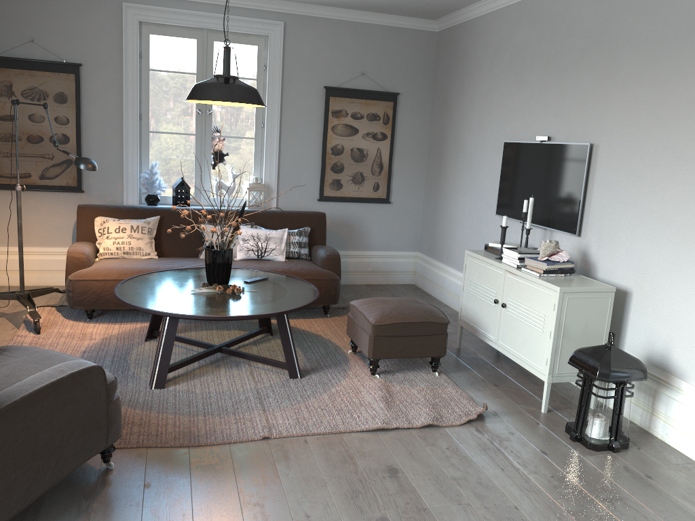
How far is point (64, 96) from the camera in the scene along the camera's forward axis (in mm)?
5304

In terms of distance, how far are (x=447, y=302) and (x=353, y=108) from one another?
2.15 m

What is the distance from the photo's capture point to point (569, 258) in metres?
3.72

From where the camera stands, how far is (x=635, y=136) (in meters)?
3.53

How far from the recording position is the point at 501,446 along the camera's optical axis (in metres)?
3.08

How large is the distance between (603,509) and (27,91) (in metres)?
5.32

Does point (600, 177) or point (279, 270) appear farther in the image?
point (279, 270)

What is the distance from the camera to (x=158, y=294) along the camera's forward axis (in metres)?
3.71

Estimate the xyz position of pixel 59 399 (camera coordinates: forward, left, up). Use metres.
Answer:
(2.25, 1.08, -0.54)

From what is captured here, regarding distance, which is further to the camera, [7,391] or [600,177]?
[600,177]

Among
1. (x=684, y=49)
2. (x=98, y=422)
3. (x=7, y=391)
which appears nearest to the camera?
(x=7, y=391)

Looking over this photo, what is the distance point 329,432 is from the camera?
311 centimetres

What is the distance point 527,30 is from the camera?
15.1 feet

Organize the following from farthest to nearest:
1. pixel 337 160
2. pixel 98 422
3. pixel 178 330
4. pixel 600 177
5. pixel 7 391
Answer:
pixel 337 160 → pixel 178 330 → pixel 600 177 → pixel 98 422 → pixel 7 391

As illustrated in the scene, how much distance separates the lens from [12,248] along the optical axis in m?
5.45

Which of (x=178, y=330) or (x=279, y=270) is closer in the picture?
(x=178, y=330)

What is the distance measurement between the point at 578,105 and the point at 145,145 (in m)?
3.80

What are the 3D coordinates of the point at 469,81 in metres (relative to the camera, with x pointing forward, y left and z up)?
(5.51, -1.12, 1.60)

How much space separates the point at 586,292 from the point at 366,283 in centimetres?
324

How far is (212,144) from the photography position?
19.1ft

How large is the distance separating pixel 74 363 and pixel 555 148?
10.9ft

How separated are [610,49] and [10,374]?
3.74 meters

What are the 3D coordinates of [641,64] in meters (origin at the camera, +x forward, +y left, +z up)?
(3.50, -1.71, 1.11)
